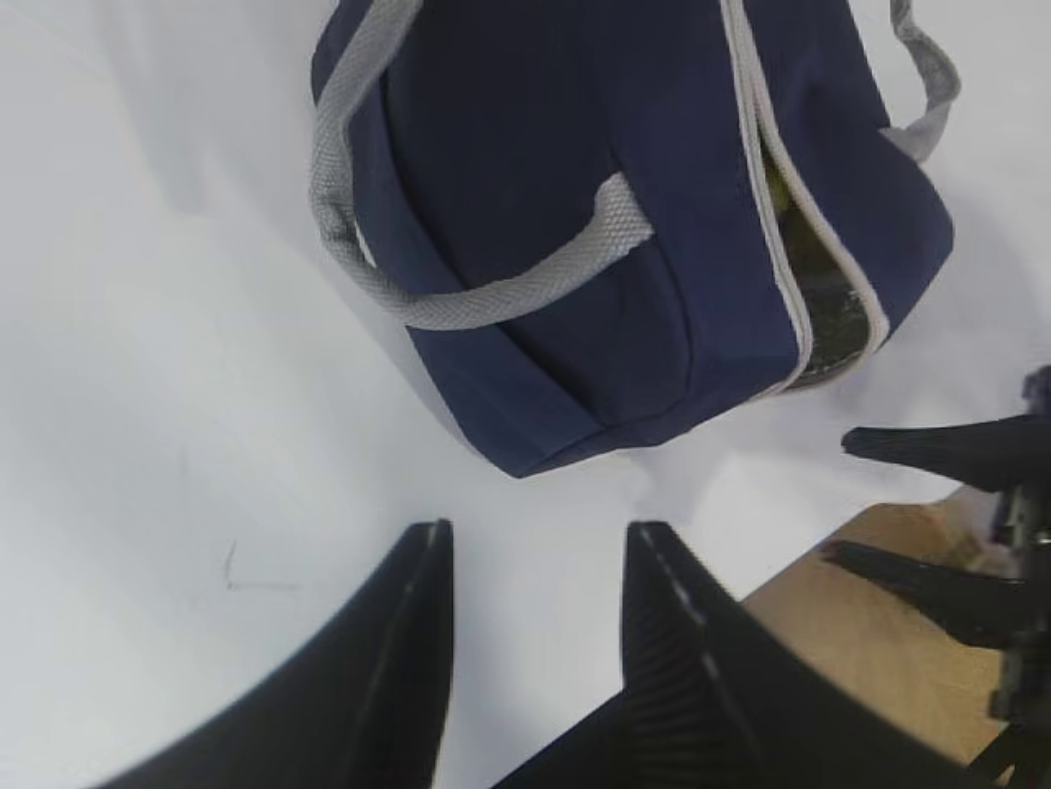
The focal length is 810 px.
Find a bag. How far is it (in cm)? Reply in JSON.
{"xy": [636, 217], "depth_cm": 22.2}
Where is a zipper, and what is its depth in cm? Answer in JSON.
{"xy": [739, 53], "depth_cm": 23.8}
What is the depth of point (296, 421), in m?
0.388
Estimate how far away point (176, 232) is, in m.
0.386
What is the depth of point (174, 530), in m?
0.365
